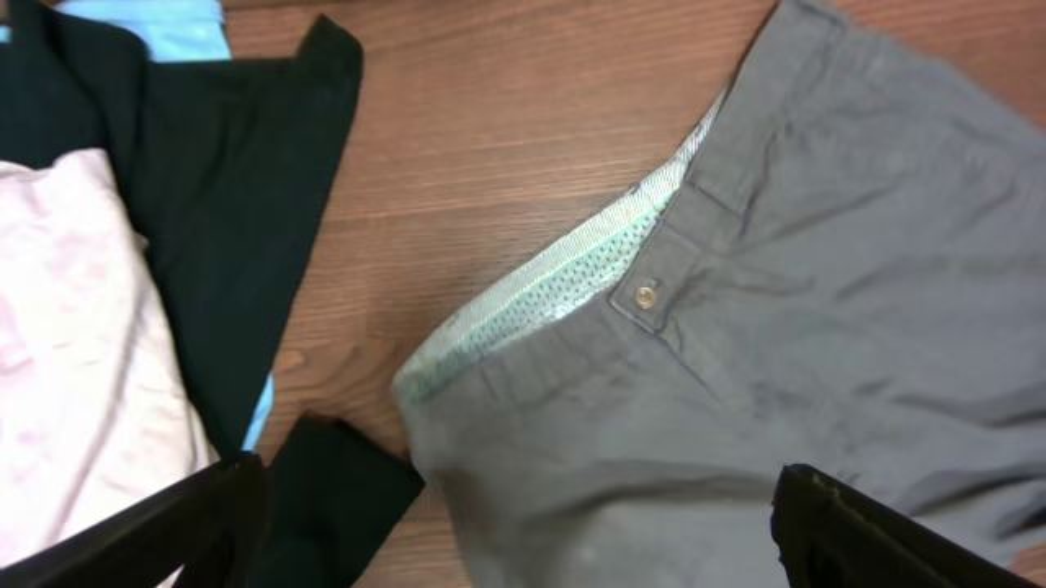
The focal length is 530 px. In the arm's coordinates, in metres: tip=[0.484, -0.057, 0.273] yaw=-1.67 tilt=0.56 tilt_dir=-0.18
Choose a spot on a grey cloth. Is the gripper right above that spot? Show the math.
Grey cloth: at (834, 345)
Where the gripper would land: (502, 384)
Error right in the image: about 0.240 m
Error up in the image: about 0.029 m
Image right, in the arm's axes = (cos(yaw), sin(yaw)) = (cos(-1.67), sin(-1.67)) = (-0.099, -0.995)
Image up, in the arm's axes = (-sin(yaw), cos(yaw)) = (0.995, -0.099)
Move = error right * image right + error up * image up = 0.240 * (-0.099, -0.995) + 0.029 * (0.995, -0.099) = (0.005, -0.242) m
Target = tip + move = (0.484, -0.057) + (0.005, -0.242) = (0.489, -0.299) m
Distance to move = sqrt(0.005^2 + (-0.242)^2) = 0.242 m
Lined up (within 0.02 m)? 0.242 >= 0.02, so no
